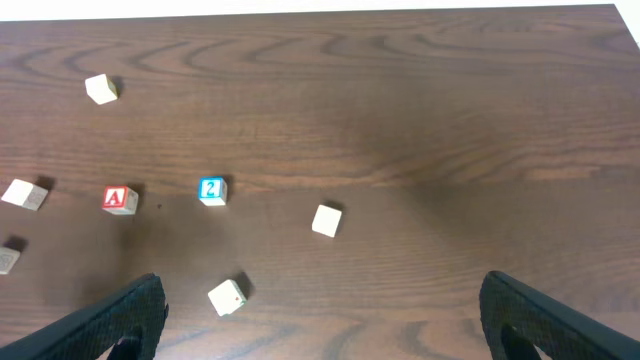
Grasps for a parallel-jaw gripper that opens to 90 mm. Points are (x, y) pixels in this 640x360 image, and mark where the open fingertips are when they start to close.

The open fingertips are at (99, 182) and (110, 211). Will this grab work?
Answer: No

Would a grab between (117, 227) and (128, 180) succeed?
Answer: Yes

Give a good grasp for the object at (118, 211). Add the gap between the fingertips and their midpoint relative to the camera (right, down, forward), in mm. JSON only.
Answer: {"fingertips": [[106, 230], [140, 176]], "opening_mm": 84, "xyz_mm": [-269, 34, 448]}

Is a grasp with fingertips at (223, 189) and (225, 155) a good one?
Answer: No

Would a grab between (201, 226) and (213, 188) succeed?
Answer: No

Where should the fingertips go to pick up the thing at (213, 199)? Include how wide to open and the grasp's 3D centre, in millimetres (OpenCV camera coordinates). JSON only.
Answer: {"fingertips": [[197, 194], [234, 194]], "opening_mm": 53, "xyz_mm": [-141, 22, 453]}

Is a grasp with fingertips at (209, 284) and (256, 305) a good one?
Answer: Yes

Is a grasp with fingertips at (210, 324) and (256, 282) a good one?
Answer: Yes

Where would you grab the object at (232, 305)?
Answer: [[211, 311], [249, 285]]

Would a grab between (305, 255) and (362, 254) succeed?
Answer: No

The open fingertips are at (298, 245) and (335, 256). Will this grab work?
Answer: No

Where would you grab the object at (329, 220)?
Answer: [[308, 217], [344, 230]]

